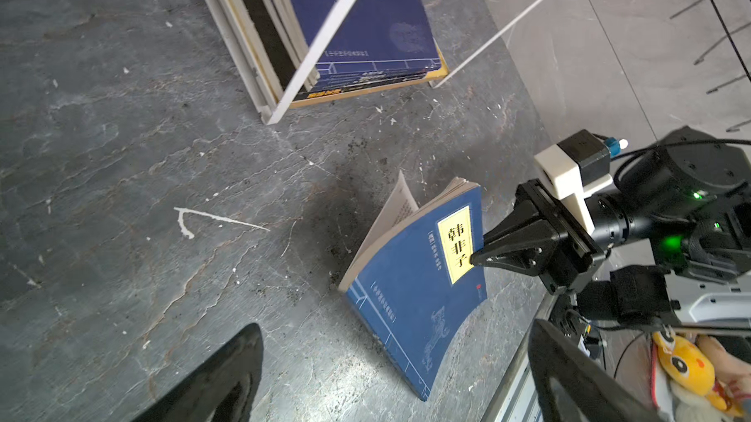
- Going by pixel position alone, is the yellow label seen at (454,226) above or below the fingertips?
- above
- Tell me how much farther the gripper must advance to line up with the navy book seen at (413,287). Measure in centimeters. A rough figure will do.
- 11 cm
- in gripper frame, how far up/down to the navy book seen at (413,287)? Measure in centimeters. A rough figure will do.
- 9 cm down
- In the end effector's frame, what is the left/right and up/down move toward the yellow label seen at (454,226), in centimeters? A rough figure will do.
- 5 cm to the right, 5 cm down
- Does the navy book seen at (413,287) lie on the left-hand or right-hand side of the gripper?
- right
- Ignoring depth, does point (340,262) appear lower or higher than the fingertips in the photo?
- higher
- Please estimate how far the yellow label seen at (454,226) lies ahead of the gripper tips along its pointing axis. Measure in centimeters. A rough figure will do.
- 14 cm
